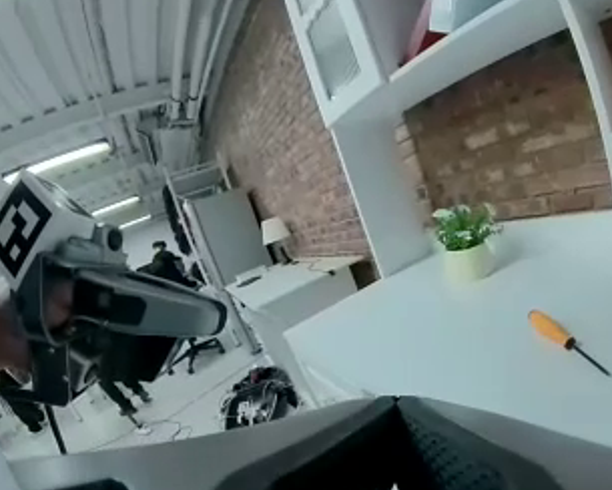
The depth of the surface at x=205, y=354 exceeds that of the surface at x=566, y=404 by 3.3 m.
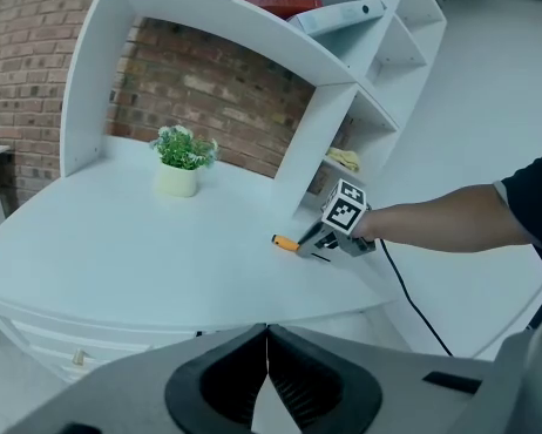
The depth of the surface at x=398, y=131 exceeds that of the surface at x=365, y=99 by 0.1 m.
